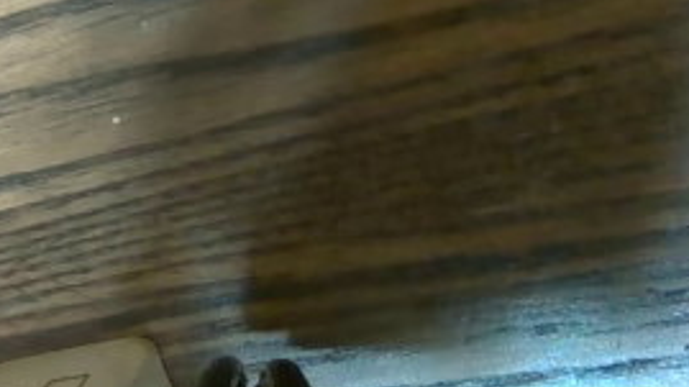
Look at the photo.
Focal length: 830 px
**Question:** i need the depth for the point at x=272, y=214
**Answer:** around 10.2 cm

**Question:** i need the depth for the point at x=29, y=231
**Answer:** around 10.8 cm

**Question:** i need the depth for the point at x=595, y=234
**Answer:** around 9.8 cm

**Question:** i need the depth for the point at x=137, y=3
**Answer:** around 9.5 cm

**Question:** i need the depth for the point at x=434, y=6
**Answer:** around 9.1 cm

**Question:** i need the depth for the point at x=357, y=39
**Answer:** around 9.3 cm

